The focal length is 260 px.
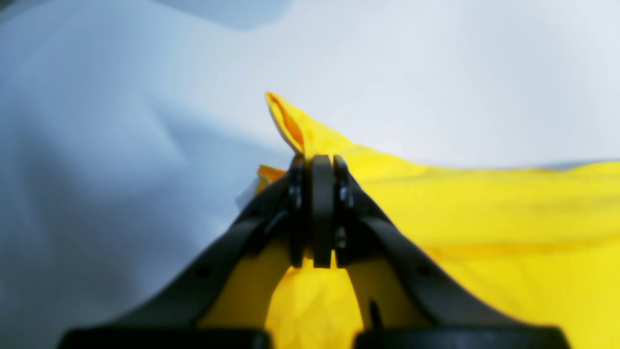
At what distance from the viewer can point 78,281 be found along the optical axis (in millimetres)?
191

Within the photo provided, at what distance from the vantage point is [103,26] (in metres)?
0.243

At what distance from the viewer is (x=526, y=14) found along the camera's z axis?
9.29 inches

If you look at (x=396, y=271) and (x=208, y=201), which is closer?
(x=396, y=271)

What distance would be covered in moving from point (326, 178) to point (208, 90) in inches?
6.95

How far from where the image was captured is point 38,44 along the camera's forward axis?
0.791ft

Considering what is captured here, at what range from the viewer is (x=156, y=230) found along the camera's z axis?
0.199 metres

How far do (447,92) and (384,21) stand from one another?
0.286ft

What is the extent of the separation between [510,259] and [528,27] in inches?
8.17

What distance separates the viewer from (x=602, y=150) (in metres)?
0.204

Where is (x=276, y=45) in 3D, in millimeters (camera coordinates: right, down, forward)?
(-35, -117, 234)

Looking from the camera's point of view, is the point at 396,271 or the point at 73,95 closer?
the point at 396,271

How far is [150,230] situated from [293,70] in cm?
17.2

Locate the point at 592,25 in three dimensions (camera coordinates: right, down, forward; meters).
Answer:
(0.254, -0.138, 0.234)

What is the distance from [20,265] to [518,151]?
1.296 feet

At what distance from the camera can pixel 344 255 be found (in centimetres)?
9.6

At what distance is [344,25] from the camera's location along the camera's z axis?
237mm

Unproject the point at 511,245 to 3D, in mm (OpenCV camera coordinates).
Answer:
(132, 46, 176)

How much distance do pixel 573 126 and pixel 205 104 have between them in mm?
303

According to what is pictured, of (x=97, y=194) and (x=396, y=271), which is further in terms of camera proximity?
(x=97, y=194)

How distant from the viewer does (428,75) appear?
0.224 meters
